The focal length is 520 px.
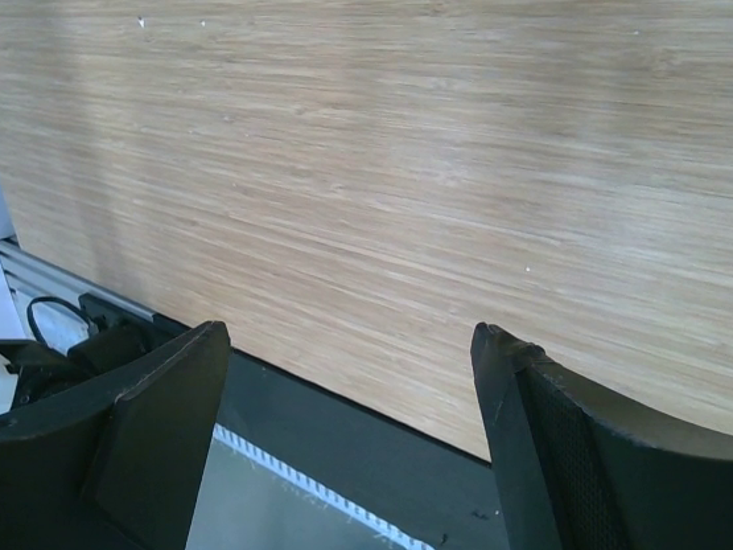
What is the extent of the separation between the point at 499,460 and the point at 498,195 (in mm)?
176

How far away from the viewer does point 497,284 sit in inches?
11.57

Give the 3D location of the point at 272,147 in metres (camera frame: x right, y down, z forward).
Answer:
(-0.063, -0.086, 0.346)

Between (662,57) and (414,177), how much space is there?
0.430 ft

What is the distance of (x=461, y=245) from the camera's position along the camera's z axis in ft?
0.971

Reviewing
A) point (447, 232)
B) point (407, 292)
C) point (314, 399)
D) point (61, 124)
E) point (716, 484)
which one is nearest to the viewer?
point (716, 484)

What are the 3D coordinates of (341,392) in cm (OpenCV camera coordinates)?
(-2.0, 9.2, 40.7)

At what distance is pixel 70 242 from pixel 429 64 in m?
0.479

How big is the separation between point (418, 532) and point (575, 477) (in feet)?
1.243

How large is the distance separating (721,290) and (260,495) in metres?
0.468

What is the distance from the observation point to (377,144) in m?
0.301

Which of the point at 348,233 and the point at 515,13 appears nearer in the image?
the point at 515,13

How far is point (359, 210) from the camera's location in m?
0.326

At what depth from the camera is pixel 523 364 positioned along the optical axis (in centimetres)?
10.8

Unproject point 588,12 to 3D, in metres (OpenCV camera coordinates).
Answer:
(0.094, -0.111, 0.217)

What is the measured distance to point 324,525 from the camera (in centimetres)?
49.3

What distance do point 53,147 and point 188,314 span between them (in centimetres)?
22.0

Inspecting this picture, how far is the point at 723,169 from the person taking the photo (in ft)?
0.701

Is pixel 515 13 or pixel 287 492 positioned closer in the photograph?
pixel 515 13

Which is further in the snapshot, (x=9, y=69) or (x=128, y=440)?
(x=9, y=69)

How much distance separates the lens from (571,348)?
284mm

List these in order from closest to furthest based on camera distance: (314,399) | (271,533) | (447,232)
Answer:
(447,232), (314,399), (271,533)

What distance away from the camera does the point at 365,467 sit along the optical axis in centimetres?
42.2
